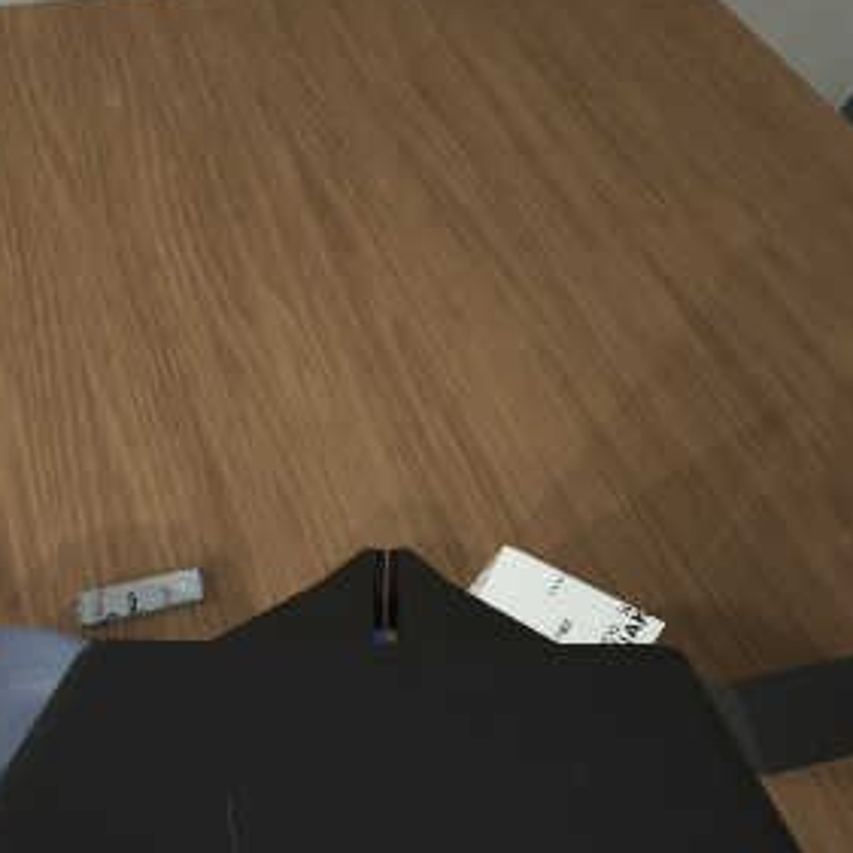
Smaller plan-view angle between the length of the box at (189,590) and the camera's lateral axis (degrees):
17
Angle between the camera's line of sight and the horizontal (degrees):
60
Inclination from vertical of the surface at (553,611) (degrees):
42
